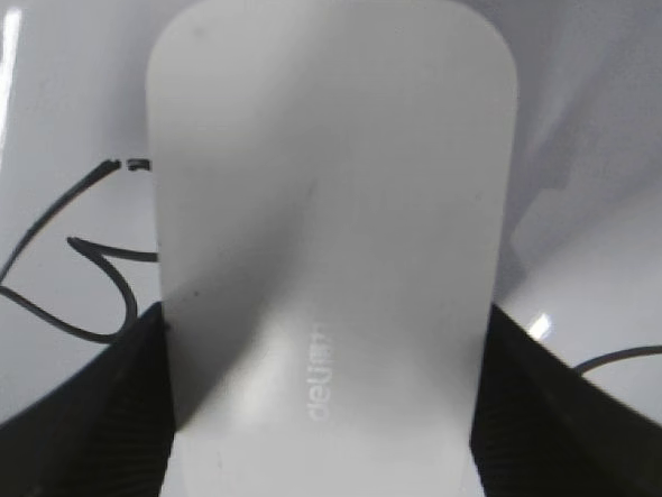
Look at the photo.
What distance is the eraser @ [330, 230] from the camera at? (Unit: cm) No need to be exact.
10 cm
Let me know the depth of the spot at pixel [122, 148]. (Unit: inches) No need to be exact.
5 in
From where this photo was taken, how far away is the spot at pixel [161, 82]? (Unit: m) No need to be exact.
0.09 m
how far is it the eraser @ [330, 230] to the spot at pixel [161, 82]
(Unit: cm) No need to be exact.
4 cm
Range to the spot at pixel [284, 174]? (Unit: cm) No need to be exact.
10 cm
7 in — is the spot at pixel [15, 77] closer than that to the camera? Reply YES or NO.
YES
